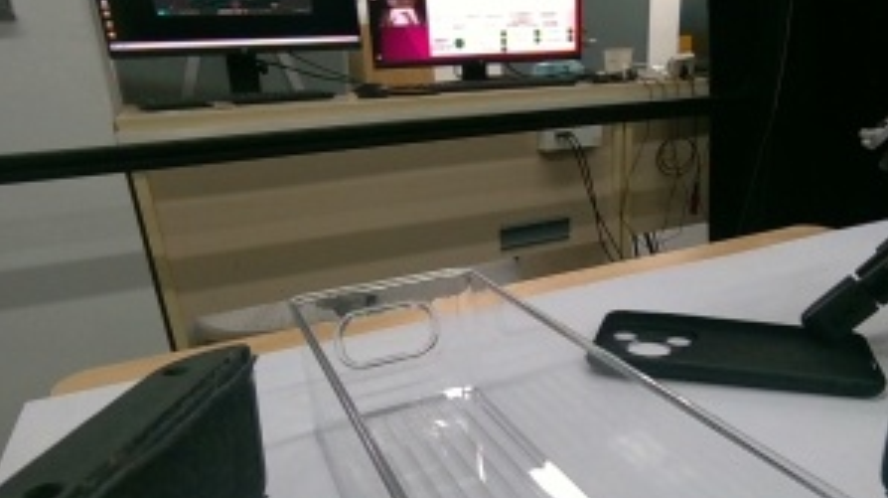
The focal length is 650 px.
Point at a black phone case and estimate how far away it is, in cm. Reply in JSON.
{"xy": [698, 350], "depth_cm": 41.2}
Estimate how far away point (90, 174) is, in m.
0.967
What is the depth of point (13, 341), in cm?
123.2
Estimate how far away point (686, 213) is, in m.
1.926
